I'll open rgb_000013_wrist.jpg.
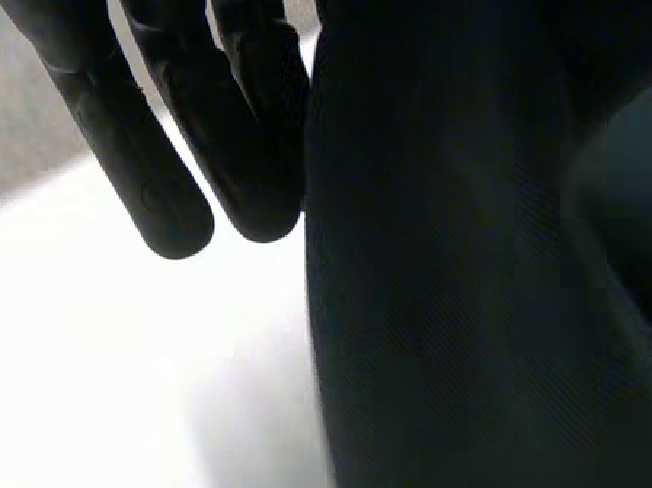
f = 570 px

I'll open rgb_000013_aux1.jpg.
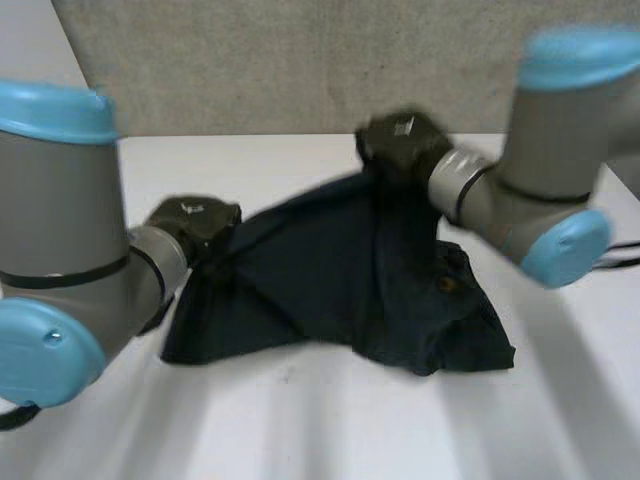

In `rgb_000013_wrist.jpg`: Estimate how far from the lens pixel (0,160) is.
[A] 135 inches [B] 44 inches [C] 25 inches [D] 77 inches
C
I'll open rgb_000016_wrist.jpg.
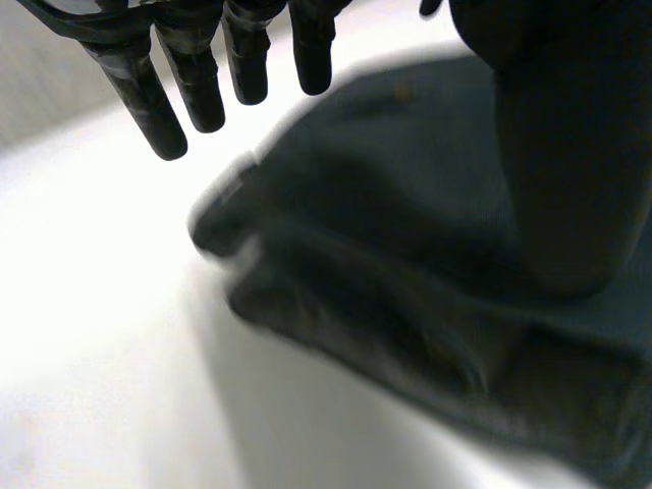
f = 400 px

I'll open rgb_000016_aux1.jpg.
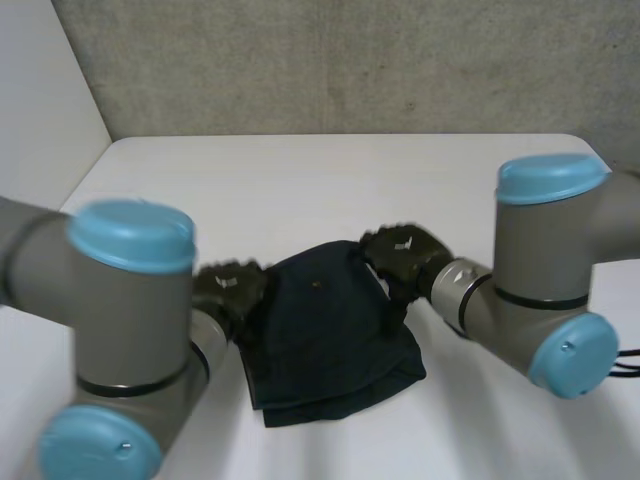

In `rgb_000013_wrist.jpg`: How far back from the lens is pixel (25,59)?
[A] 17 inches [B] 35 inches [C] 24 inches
C
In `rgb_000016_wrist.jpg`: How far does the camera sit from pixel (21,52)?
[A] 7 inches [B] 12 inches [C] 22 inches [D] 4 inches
C
